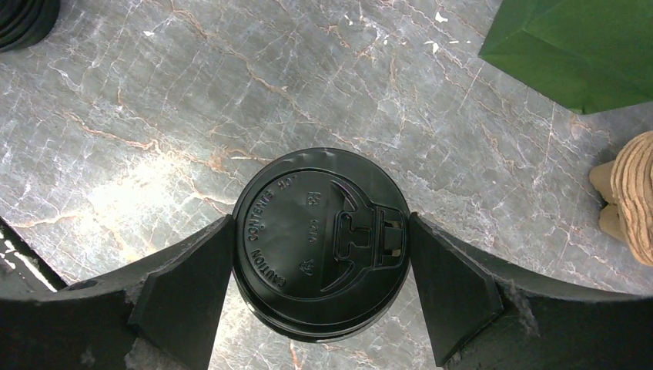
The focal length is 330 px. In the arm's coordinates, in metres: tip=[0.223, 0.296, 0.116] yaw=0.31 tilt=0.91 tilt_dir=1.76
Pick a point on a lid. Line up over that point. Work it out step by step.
Lid: at (320, 264)
Going straight down, the gripper lands at: (321, 223)
Gap right in the picture ~ 0.000 m
Gap up in the picture ~ -0.018 m
Picture right, in the arm's axes = (cos(yaw), sin(yaw)) = (cos(0.31), sin(0.31)) = (0.952, 0.305)
Picture up, in the arm's axes = (-sin(yaw), cos(yaw)) = (-0.305, 0.952)
Move = gap right * picture right + gap up * picture up = 0.000 * (0.952, 0.305) + (-0.018) * (-0.305, 0.952) = (0.005, -0.017) m
Target = tip + move = (0.223, 0.296) + (0.005, -0.017) = (0.228, 0.279) m
Length of the move = sqrt(0.005**2 + (-0.017)**2) = 0.018 m
Lined up already (within 0.02 m)? 0.018 < 0.02, so yes
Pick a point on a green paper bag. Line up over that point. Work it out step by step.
Green paper bag: at (572, 45)
Going straight down, the gripper lands at: (321, 223)
Gap right in the picture ~ 0.174 m
Gap up in the picture ~ 0.111 m
Picture right, in the arm's axes = (cos(yaw), sin(yaw)) = (cos(0.31), sin(0.31)) = (0.952, 0.305)
Picture up, in the arm's axes = (-sin(yaw), cos(yaw)) = (-0.305, 0.952)
Move = gap right * picture right + gap up * picture up = 0.174 * (0.952, 0.305) + 0.111 * (-0.305, 0.952) = (0.132, 0.159) m
Target = tip + move = (0.223, 0.296) + (0.132, 0.159) = (0.355, 0.455) m
Length of the move = sqrt(0.132**2 + 0.159**2) = 0.207 m
Lined up already (within 0.02 m)? 0.207 >= 0.02, so no
